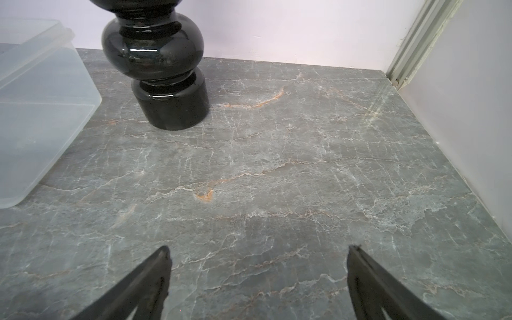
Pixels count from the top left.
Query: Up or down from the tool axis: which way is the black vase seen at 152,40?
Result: Up
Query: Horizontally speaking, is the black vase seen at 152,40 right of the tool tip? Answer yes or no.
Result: No
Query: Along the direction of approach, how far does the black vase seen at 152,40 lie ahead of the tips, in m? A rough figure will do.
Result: Roughly 0.14 m
